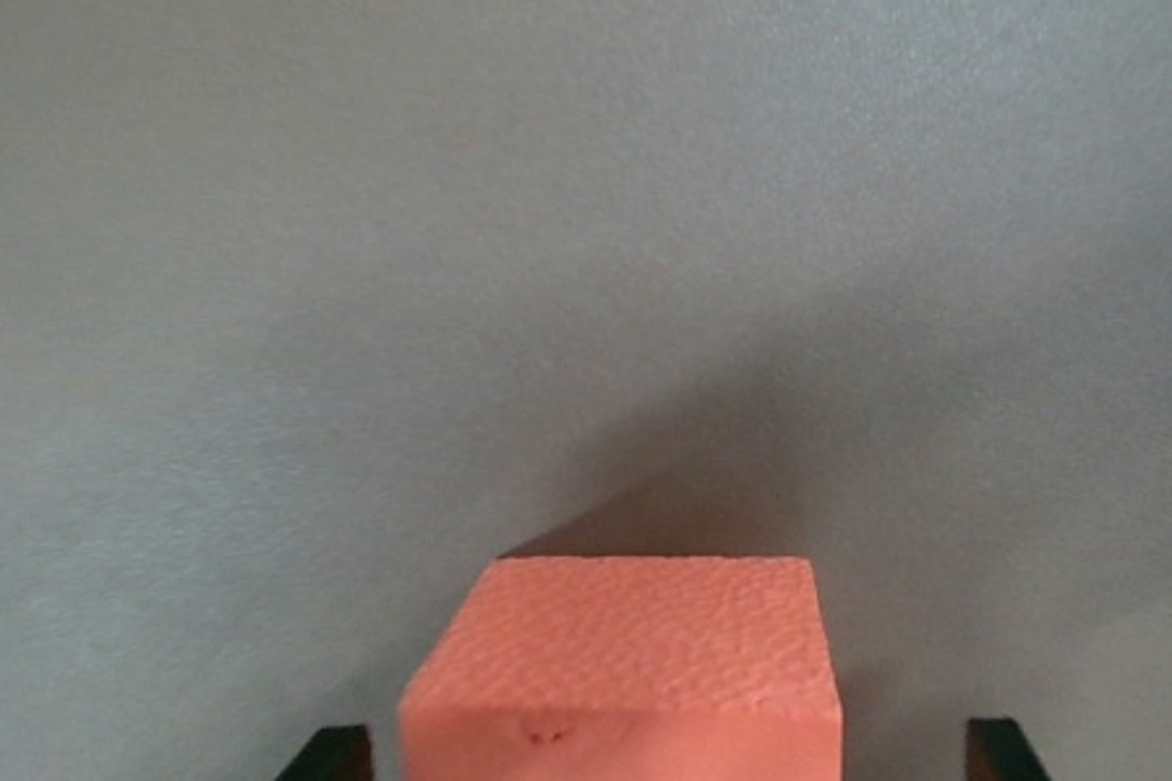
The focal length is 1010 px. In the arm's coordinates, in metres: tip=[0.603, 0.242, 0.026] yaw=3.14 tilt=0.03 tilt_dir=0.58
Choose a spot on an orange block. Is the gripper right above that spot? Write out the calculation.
Orange block: at (619, 771)
Spot straight below the gripper: (670, 740)
Offset right in the picture ≈ -0.004 m
Offset up in the picture ≈ 0.012 m, ignoring height (the point only appears below the landing spot because of the viewpoint)
Picture right, in the arm's axes = (cos(yaw), sin(yaw)) = (cos(3.14), sin(3.14)) = (-1.000, 0.002)
Picture up, in the arm's axes = (-sin(yaw), cos(yaw)) = (-0.002, -1.000)
Move = offset right × picture right + offset up × picture up = -0.004 × (-1.000, 0.002) + 0.012 × (-0.002, -1.000) = (0.004, -0.012) m
Goal = tip + move = (0.603, 0.242) + (0.004, -0.012) = (0.607, 0.230) m
Distance to move = √(0.004² + (-0.012)²) = 0.013 m
Lined up (within 0.02 m)? 0.013 < 0.02, so yes
